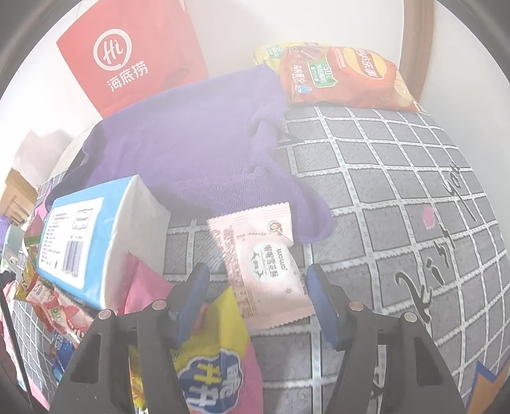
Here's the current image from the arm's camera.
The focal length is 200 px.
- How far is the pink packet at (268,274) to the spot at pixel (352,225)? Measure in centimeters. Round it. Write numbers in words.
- Seven centimetres.
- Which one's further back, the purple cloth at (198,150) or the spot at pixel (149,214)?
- The purple cloth at (198,150).
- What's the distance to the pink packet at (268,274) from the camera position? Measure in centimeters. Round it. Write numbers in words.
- Eleven centimetres.
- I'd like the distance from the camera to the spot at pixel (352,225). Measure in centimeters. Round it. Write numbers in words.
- Thirteen centimetres.
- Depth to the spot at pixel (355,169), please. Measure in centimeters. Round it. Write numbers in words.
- Fifteen centimetres.
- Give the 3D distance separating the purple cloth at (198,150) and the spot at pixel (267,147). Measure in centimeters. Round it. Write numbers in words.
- Ten centimetres.
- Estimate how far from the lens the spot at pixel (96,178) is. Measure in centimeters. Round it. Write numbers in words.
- Twenty-one centimetres.
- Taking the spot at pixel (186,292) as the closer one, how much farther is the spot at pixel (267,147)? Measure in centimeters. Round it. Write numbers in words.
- Five centimetres.
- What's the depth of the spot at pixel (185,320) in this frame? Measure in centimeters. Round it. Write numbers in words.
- Seven centimetres.
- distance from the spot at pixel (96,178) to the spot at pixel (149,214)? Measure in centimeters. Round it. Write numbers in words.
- Nineteen centimetres.
